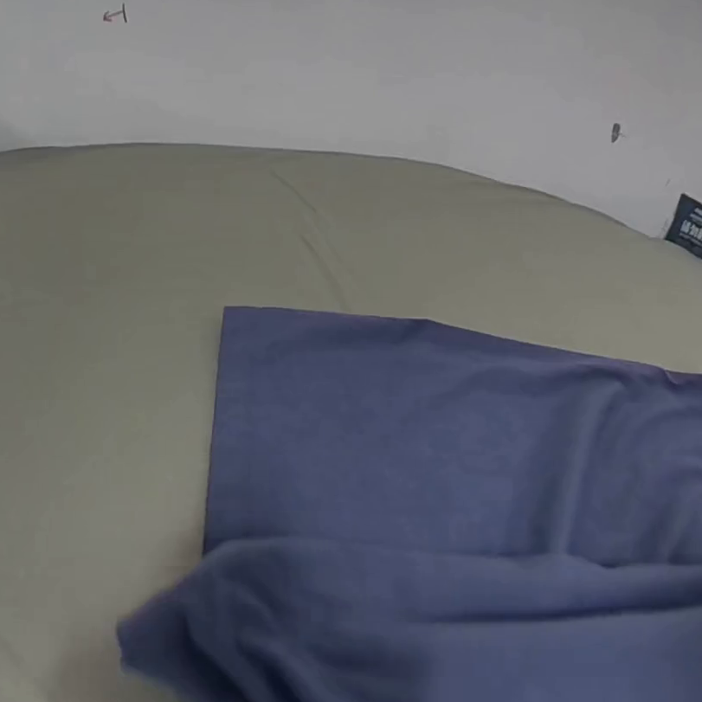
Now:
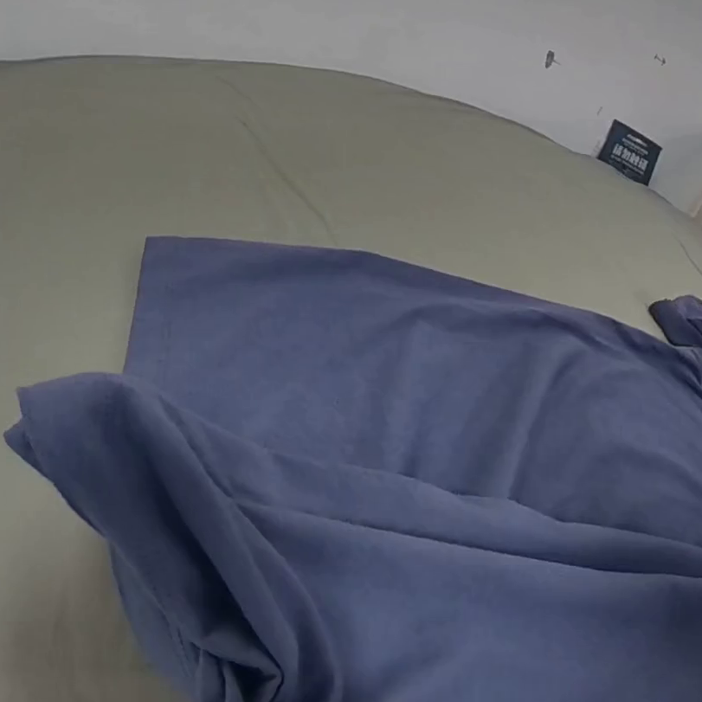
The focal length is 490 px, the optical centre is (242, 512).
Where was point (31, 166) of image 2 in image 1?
[58, 316]
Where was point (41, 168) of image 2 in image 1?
[70, 320]
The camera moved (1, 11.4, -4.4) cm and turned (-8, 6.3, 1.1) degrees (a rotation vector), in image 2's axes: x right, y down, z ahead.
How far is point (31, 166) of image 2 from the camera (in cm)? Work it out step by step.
In image 1: (58, 316)
Lens distortion: too large to triangulate
Depth: about 32.4 cm
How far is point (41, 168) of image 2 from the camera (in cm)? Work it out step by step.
In image 1: (70, 320)
Lens distortion: too large to triangulate
Depth: about 32.3 cm
